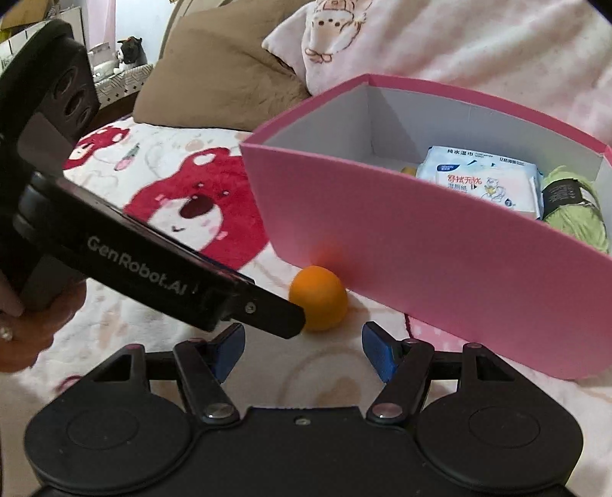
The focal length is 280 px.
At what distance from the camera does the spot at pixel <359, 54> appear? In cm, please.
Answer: 28.6 cm.
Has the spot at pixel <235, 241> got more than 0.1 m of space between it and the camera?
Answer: Yes.
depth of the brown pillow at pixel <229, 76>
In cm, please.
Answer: 41.2 cm.
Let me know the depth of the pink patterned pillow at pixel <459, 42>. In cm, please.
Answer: 22.0 cm.
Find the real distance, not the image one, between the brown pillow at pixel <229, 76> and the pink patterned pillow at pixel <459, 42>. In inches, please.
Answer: 14.7 in.
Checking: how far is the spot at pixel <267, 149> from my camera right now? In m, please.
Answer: 0.158 m.
